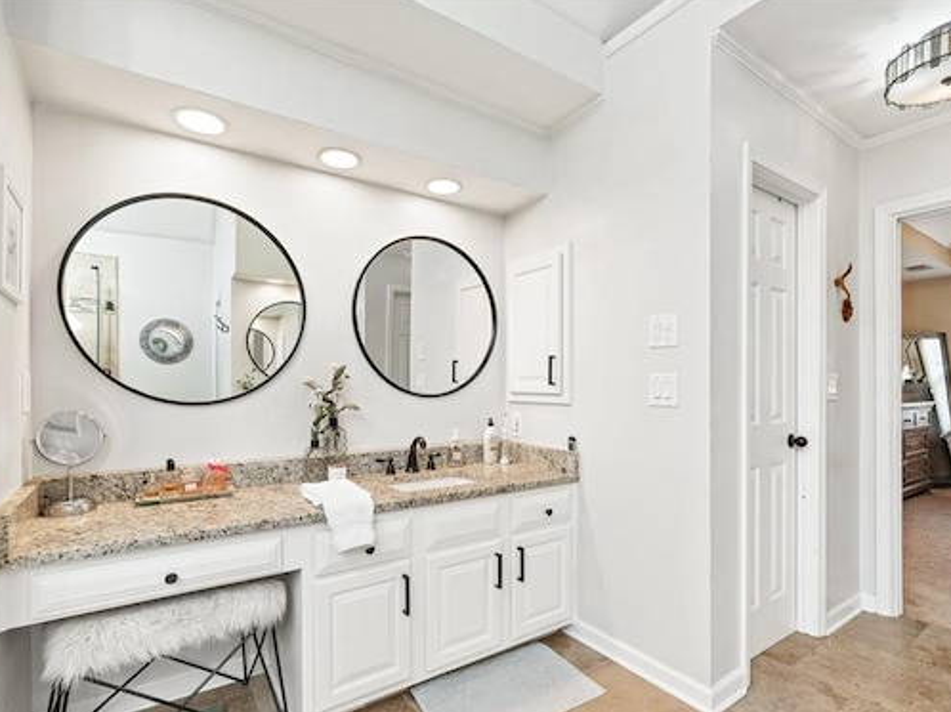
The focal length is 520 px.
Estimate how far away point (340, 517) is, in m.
1.798
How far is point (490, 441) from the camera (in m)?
2.736
